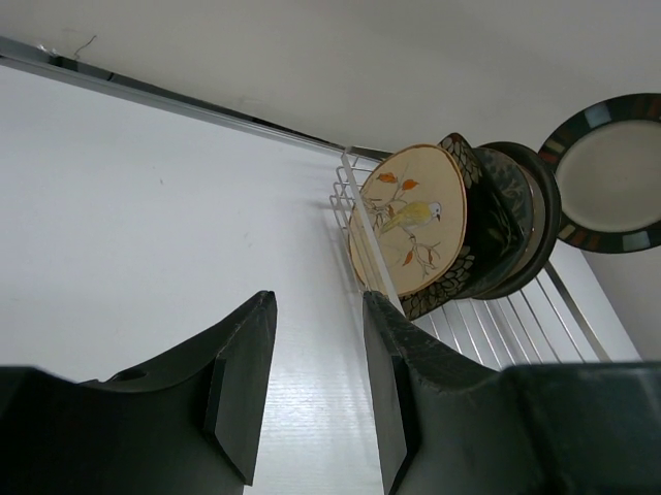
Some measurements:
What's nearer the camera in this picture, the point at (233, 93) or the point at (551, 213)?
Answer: point at (551, 213)
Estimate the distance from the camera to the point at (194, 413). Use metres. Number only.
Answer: 0.067
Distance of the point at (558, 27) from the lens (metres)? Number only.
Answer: 0.623
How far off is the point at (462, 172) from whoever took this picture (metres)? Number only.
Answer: 0.492
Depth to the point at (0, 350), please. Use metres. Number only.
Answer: 0.354
